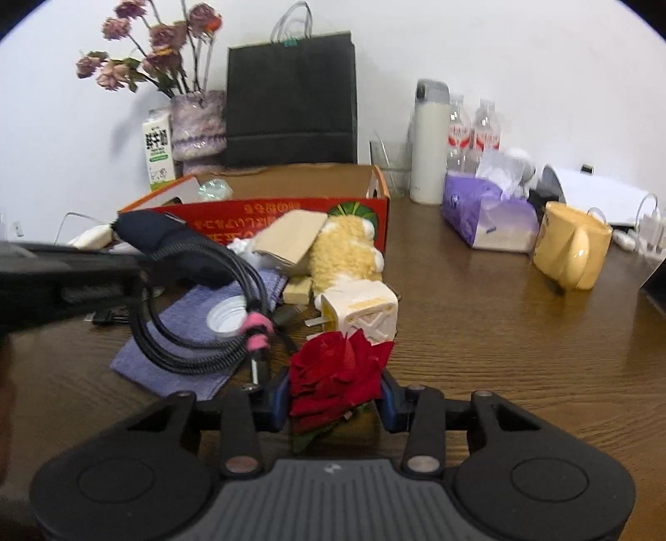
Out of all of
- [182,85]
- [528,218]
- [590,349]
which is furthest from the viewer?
[182,85]

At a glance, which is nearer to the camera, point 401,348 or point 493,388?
point 493,388

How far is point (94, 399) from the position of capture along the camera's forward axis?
16.1cm

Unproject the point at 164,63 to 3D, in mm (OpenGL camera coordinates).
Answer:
(-313, 432, -377)

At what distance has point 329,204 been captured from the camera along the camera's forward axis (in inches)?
11.45

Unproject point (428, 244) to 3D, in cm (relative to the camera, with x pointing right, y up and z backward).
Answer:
(11.4, 6.6, -36.5)

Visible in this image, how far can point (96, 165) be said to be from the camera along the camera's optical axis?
68.9cm

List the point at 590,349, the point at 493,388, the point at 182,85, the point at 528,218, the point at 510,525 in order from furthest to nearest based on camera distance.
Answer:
the point at 182,85, the point at 528,218, the point at 590,349, the point at 493,388, the point at 510,525

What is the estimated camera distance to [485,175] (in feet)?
1.282

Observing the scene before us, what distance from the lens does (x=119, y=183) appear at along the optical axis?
28.26 inches

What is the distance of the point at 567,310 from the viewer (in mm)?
246

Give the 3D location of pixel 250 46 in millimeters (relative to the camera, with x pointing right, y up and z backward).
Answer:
(-162, 481, -428)

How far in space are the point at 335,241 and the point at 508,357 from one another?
0.524 feet

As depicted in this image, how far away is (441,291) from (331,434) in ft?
0.573

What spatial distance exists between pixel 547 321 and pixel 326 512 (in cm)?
27.2

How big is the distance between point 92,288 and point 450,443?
17.7 cm

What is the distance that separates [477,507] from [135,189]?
3.218 ft

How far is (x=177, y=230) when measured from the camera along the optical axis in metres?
0.262

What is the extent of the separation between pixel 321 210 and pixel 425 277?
0.121m

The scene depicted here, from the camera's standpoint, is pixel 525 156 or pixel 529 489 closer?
pixel 529 489

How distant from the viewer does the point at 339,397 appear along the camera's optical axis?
122 mm

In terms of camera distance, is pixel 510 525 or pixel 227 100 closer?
pixel 510 525

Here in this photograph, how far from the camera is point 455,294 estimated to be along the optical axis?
272 millimetres
